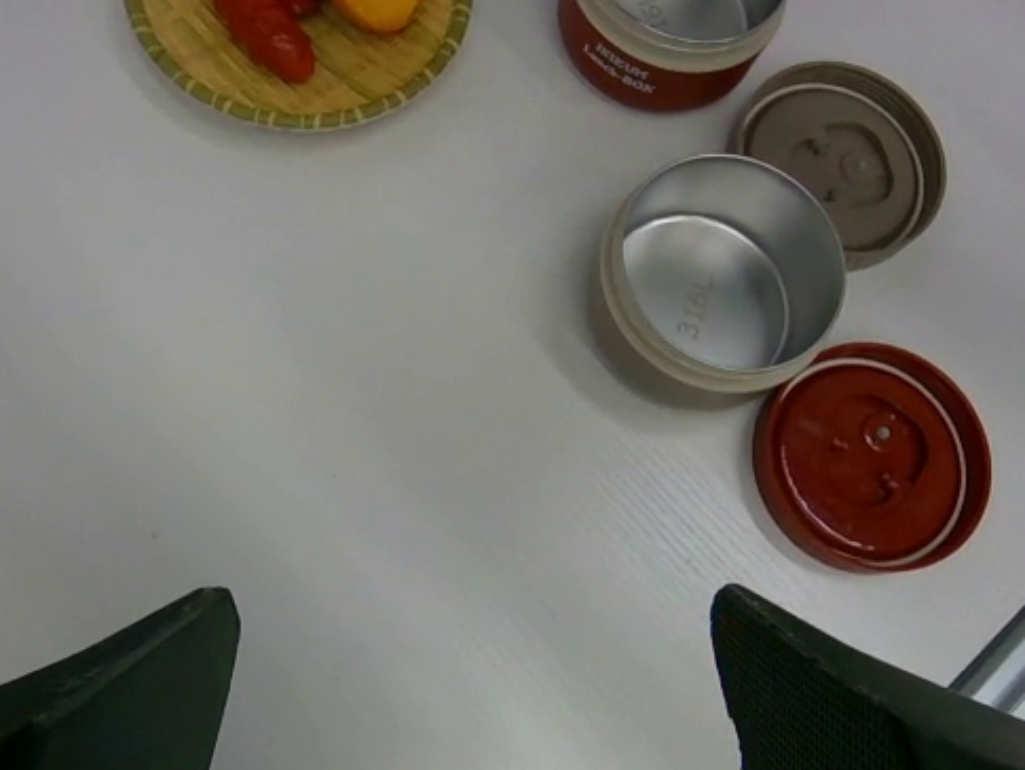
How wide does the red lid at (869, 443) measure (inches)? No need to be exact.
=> 5
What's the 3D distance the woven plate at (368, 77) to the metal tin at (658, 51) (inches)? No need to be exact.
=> 6
